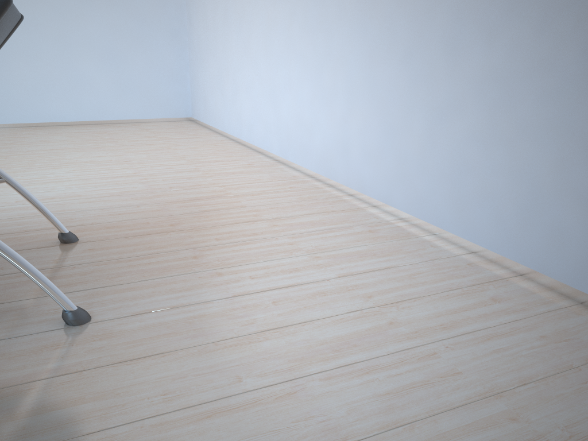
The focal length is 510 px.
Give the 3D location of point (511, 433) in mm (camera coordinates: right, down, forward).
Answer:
(472, 463, 1105)

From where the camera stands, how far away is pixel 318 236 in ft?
7.55

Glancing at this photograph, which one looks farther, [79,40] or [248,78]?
[79,40]

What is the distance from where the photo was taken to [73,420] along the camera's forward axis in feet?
3.70

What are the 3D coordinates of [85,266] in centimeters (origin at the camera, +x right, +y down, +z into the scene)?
(-80, 17, 195)

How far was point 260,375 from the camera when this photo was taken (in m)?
1.30

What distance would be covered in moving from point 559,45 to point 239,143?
3375 millimetres

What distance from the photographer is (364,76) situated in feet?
8.93

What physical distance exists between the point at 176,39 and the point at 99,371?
17.8 ft

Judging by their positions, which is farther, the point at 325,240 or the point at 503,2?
the point at 325,240

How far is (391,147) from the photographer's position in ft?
8.45

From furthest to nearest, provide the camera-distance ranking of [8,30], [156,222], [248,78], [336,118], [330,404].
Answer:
[248,78]
[336,118]
[156,222]
[8,30]
[330,404]

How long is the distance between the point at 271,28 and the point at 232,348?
2.96 meters

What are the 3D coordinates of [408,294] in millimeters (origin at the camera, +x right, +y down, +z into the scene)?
(394, 255, 1749)

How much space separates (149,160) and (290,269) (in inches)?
92.5

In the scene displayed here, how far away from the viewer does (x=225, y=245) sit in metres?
2.18

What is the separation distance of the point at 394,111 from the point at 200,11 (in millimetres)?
3698

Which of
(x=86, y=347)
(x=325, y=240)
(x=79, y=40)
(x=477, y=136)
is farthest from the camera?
(x=79, y=40)

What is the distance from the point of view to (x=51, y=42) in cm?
549

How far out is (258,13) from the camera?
3.97 m

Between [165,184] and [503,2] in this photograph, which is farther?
[165,184]

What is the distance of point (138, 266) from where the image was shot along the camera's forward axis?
196 centimetres

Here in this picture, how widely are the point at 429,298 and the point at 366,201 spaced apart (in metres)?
1.19
